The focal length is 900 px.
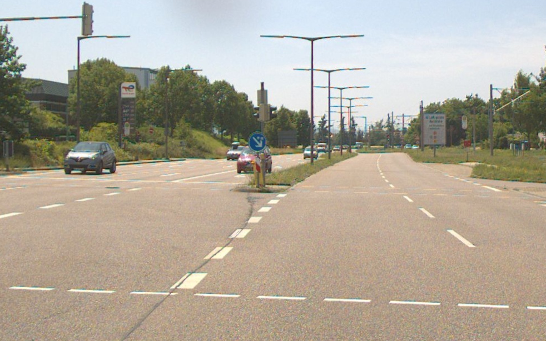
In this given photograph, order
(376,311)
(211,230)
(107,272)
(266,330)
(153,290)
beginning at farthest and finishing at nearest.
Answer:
(211,230) → (107,272) → (153,290) → (376,311) → (266,330)

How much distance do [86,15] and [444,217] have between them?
20311mm

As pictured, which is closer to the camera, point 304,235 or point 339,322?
point 339,322

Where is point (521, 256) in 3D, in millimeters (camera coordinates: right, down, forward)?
(3543, 1175, 12574)

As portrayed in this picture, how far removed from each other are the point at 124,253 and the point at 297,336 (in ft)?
19.9

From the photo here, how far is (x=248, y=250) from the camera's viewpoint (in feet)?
44.4

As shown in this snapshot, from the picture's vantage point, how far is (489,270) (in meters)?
11.2

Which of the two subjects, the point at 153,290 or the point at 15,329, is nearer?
the point at 15,329

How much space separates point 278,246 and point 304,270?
106 inches

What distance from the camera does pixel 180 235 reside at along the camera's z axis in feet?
52.0

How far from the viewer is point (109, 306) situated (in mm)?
8894

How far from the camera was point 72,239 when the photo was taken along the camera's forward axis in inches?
594

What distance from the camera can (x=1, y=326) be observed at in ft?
26.2

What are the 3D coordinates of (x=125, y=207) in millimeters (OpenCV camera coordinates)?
(-3614, 868, 22841)

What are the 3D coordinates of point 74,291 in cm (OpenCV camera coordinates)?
(-208, 122, 982)

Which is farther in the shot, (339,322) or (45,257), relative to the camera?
(45,257)

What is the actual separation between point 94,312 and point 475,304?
12.0 ft

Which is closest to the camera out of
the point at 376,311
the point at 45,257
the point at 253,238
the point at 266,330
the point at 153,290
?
the point at 266,330

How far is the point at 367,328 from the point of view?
760 cm

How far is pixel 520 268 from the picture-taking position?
1131cm

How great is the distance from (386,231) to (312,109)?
157 ft

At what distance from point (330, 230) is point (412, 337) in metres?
9.54

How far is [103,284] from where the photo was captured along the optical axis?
1029 centimetres
